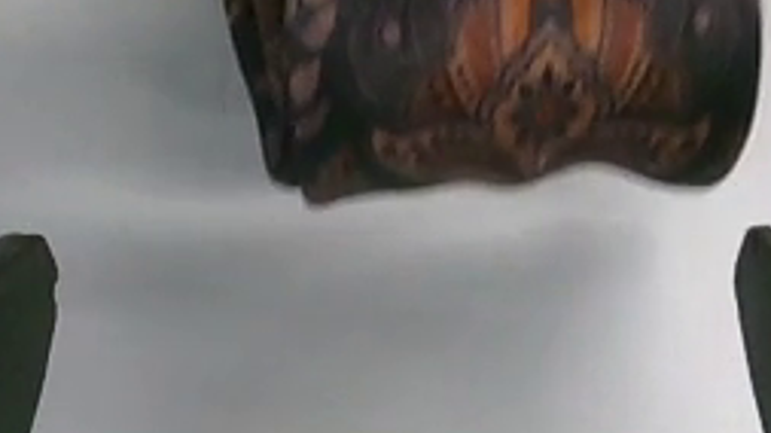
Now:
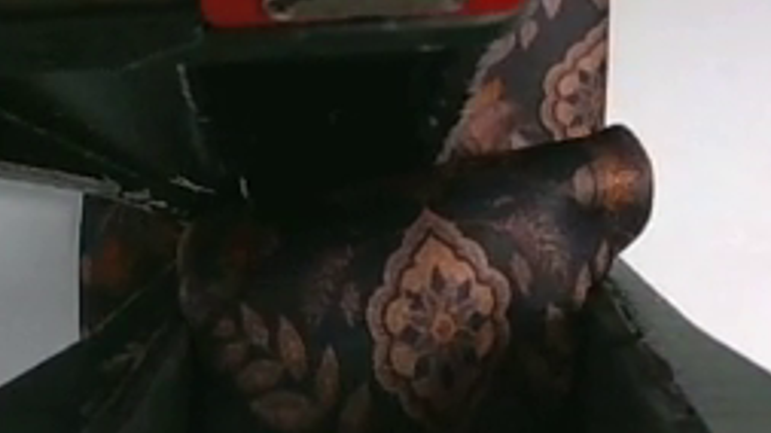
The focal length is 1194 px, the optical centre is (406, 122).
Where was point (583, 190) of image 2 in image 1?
moved
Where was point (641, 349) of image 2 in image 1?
on the gripper
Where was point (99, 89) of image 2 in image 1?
out of view
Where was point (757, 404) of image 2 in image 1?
on the gripper
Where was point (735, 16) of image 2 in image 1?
out of view
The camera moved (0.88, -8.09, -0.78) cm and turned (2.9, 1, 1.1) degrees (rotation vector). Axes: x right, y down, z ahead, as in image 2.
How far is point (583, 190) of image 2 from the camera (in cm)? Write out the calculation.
In image 1: it moved, so can't triangulate
Depth by eye ≈ 12.8 cm
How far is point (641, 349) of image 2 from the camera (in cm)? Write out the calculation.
In image 1: it moves with the camera, so can't triangulate
Depth by eye ≈ 10.4 cm
